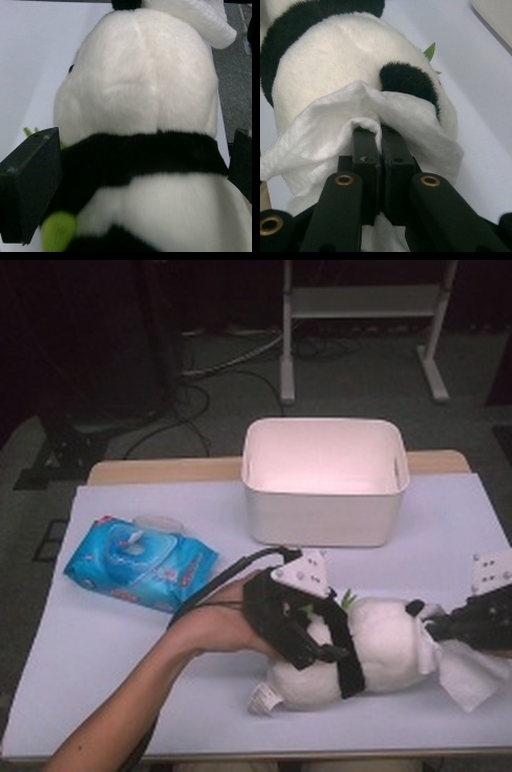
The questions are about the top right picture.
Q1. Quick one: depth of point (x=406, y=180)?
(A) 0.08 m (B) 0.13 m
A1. (A) 0.08 m

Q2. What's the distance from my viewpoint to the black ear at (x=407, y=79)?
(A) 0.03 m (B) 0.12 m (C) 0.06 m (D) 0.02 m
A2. (B) 0.12 m

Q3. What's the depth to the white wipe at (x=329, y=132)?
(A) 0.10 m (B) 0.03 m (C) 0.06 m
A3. (A) 0.10 m

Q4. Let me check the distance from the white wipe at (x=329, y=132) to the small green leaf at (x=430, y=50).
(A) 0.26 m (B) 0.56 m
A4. (A) 0.26 m

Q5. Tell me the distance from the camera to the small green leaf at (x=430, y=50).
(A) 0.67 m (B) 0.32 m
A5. (B) 0.32 m

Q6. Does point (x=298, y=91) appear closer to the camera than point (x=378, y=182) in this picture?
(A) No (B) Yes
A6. (A) No

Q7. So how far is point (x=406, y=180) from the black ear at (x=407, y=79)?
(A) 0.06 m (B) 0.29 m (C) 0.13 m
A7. (A) 0.06 m

